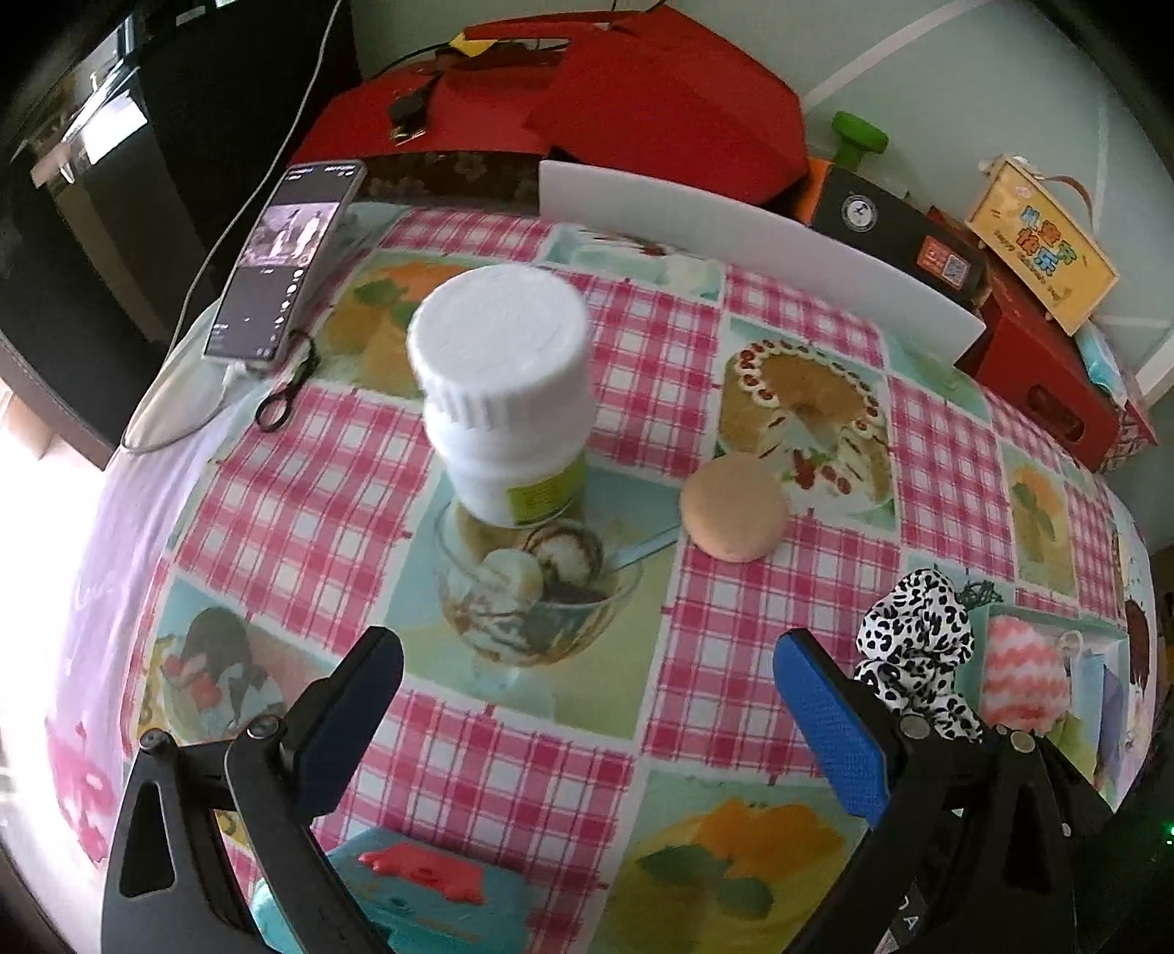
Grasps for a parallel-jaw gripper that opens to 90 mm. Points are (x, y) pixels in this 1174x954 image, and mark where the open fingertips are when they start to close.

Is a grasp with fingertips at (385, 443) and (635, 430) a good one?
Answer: Yes

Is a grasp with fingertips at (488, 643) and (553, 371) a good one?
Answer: No

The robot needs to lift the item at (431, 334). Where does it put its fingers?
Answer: [[395, 412], [619, 380]]

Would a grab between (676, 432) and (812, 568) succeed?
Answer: Yes

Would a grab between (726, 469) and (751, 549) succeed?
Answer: No

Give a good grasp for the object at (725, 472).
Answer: [[713, 433], [763, 591]]

